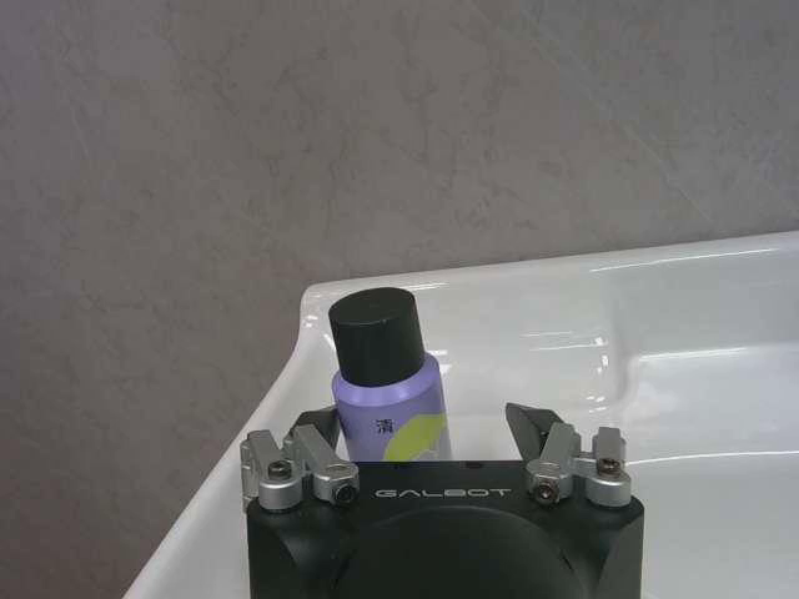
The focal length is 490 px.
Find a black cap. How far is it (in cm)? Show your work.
Position in the image: (372, 321)
Edges: (336, 345), (419, 328)
Size in pixels = sqrt((419 - 336)^2 + (345 - 328)^2) = 85 px
Physical size ≈ 3.1 cm
Distance from the camera = focal length * physical size / size in pixels = 490 * 3.1 / 85 = 17.9 cm
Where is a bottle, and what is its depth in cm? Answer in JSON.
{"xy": [387, 381], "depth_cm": 17.7}
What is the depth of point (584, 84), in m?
0.29
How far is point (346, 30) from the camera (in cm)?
29.8
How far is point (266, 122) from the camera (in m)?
0.33
